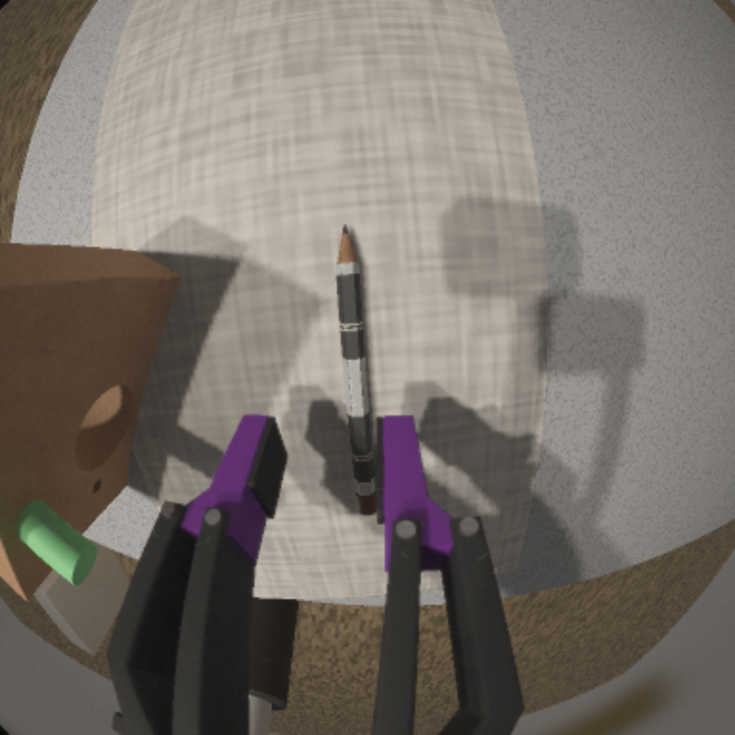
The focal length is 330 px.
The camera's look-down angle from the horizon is 76 degrees.
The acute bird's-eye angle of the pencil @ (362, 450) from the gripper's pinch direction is 88 degrees.
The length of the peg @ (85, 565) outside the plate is 2.7cm.
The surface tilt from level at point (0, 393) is 90 degrees.
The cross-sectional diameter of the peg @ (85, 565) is 1.8cm.
